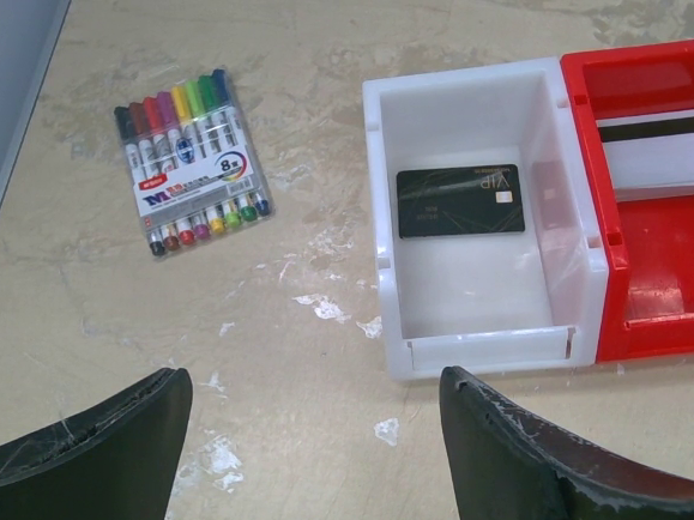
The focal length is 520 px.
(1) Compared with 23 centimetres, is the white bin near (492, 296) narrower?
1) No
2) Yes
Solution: 2
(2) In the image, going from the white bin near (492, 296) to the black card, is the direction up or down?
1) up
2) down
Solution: 1
